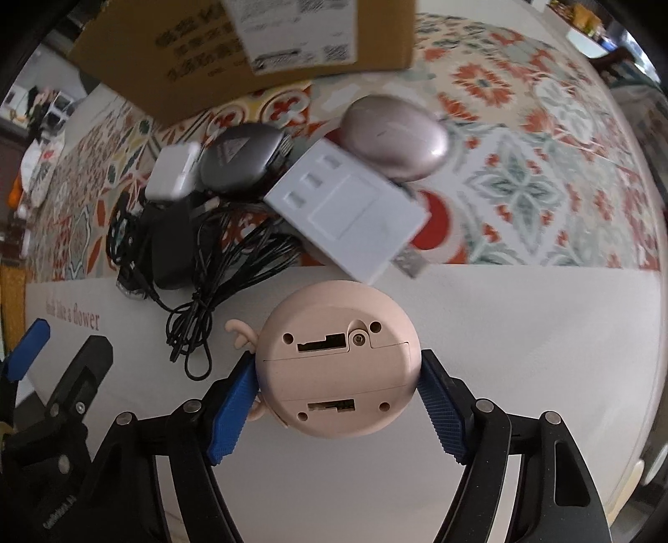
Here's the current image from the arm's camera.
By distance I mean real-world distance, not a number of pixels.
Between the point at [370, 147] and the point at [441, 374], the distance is 11 centimeters.
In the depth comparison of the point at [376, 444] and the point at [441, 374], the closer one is the point at [441, 374].
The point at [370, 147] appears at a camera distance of 12 centimeters.
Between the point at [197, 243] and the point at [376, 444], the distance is 15 centimeters.
